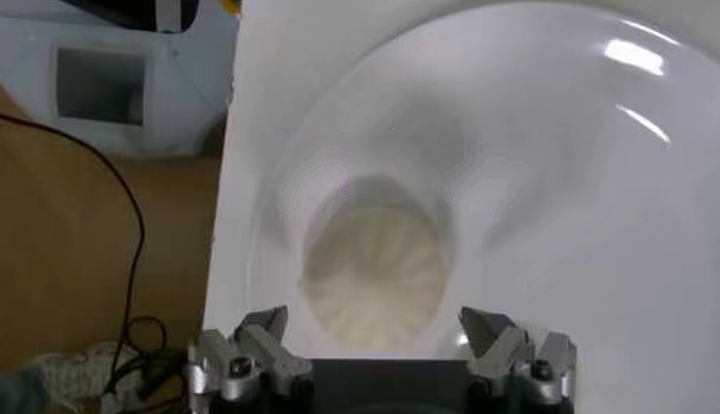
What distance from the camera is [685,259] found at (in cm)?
26.7

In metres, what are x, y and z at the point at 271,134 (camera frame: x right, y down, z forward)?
(-0.056, -0.046, 0.285)

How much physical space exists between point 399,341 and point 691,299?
0.178m

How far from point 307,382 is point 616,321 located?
0.214 metres

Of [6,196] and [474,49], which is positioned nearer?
[474,49]

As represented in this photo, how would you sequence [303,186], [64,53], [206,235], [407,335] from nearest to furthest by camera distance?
1. [407,335]
2. [303,186]
3. [64,53]
4. [206,235]

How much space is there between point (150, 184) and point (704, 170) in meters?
1.022

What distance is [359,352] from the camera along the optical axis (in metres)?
0.278

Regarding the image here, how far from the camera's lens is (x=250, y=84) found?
28.5 centimetres

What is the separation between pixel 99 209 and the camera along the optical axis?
3.496 feet

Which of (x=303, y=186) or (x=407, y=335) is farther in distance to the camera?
(x=303, y=186)

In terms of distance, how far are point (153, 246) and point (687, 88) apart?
3.376 feet

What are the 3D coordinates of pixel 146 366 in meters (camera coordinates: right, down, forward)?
(-0.413, 0.307, 0.867)

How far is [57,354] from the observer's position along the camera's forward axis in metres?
1.022

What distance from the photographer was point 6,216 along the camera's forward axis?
1081 millimetres

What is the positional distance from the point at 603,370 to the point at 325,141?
21.6cm

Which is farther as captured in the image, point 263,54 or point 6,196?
point 6,196

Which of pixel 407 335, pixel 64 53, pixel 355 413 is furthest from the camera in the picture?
pixel 64 53

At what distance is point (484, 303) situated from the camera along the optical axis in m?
0.278

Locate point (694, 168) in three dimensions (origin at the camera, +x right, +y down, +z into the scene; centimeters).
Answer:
(19.1, -2.2, 26.0)

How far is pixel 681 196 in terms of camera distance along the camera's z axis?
0.264 meters

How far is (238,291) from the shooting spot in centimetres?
28.7

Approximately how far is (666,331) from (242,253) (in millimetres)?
261
